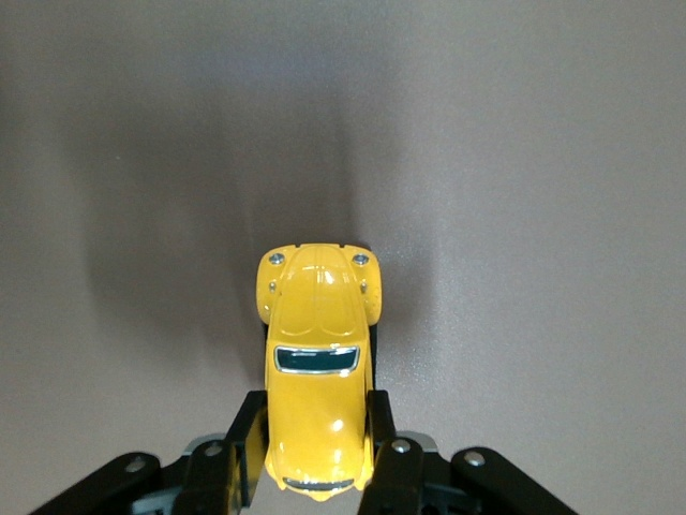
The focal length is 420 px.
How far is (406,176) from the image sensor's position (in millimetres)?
162

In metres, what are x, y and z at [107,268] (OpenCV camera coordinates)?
(-0.095, 0.004, 0.165)

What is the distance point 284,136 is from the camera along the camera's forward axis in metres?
0.159

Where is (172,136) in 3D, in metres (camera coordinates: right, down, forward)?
(-0.066, -0.047, 0.158)

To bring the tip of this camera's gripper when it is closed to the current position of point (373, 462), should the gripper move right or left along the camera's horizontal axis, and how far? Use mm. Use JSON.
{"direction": "right", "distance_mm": 19}

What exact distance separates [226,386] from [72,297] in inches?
2.83

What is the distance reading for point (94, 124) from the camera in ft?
0.514

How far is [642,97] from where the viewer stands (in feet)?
0.522

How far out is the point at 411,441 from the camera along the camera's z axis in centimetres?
11.8

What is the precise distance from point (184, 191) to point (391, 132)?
0.083m

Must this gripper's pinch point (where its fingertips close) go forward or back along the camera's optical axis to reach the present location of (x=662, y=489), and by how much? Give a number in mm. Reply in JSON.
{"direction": "forward", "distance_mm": 20}

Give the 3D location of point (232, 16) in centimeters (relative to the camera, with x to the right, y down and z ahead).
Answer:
(-4.2, -9.0, 15.2)

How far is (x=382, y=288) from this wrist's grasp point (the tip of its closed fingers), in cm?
5.5

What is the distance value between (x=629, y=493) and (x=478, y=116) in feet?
0.586

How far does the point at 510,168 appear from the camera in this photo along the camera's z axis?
16.2cm

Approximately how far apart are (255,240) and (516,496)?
4.70 inches

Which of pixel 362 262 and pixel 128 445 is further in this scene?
pixel 128 445

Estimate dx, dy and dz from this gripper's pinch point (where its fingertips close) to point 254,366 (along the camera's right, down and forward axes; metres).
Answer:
(-0.027, -0.015, 0.008)

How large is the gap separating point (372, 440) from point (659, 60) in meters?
0.175

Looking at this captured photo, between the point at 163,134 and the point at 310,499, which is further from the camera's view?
the point at 310,499

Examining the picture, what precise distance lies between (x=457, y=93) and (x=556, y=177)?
52 mm

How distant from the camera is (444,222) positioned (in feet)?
0.540

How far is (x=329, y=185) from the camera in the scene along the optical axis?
162 mm

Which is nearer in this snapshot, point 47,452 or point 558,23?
point 558,23

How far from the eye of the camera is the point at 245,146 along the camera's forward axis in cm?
15.9
